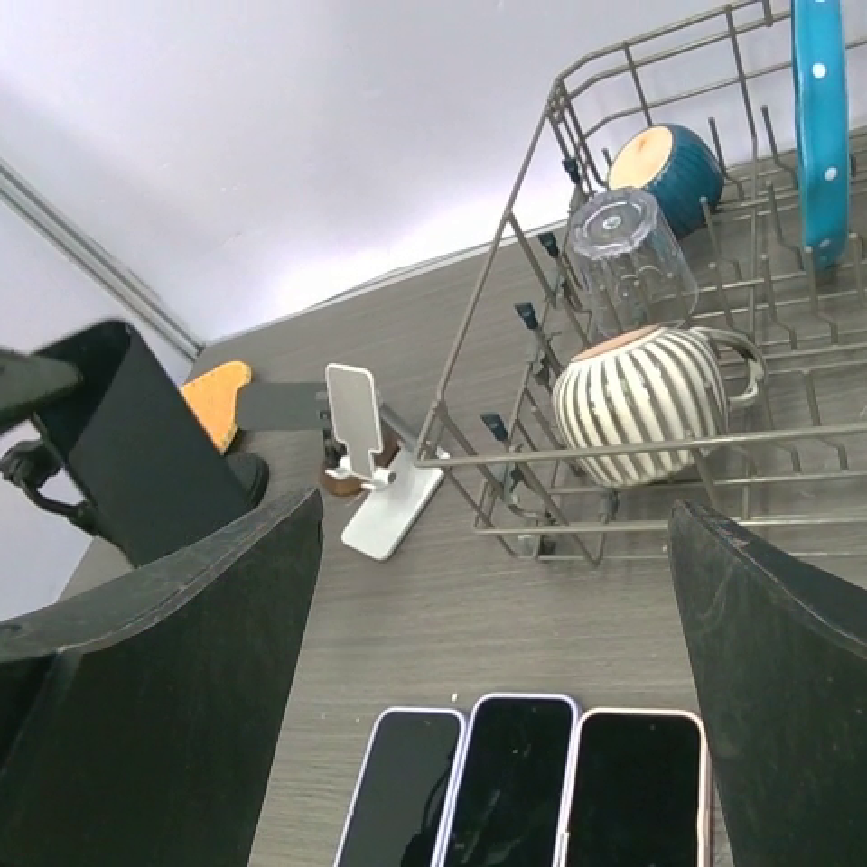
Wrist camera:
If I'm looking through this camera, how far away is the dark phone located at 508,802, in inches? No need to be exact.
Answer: 16
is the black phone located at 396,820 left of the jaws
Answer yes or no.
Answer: yes
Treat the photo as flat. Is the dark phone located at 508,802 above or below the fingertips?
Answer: below
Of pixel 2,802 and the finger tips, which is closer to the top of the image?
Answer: the finger tips
